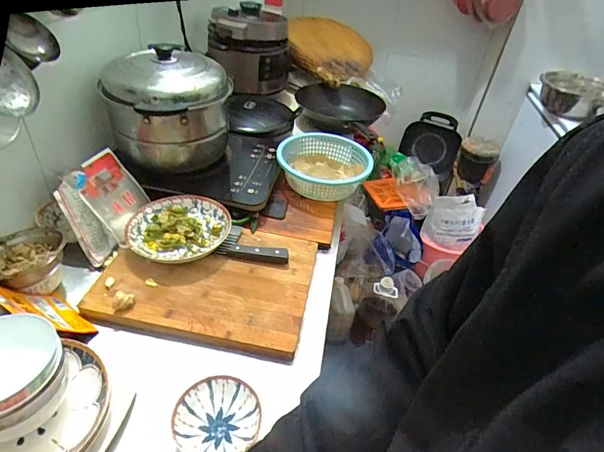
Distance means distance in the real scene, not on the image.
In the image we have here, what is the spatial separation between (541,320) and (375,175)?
190.8cm

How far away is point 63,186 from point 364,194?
1.393 meters

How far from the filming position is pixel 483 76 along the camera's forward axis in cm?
228.4

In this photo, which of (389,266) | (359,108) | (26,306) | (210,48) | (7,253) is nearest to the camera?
(26,306)

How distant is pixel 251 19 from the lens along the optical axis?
121.3 cm

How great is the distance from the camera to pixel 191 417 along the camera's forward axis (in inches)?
21.01

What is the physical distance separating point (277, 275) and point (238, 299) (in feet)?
0.303

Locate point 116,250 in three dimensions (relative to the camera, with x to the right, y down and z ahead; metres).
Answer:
(-0.365, 0.049, 0.773)

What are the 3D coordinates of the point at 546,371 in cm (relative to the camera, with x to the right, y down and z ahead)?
(12.3, 7.3, 19.8)

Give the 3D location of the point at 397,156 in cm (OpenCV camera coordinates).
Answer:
(51.1, -37.1, 211.4)

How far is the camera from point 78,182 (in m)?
0.780

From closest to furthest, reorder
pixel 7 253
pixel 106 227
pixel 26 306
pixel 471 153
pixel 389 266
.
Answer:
pixel 26 306 < pixel 7 253 < pixel 106 227 < pixel 389 266 < pixel 471 153

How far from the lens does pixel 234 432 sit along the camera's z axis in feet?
1.756

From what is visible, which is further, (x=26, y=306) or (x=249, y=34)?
(x=249, y=34)

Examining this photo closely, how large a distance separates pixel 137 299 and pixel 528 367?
0.630 m

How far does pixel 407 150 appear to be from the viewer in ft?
7.560

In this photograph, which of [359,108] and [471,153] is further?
[471,153]

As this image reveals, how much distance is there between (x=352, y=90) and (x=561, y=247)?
58.48 inches

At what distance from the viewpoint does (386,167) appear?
6.849 ft

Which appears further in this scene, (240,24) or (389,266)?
(389,266)

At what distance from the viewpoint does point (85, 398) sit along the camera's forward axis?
20.97 inches

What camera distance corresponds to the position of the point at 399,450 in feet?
0.871

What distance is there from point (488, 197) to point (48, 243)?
6.311ft
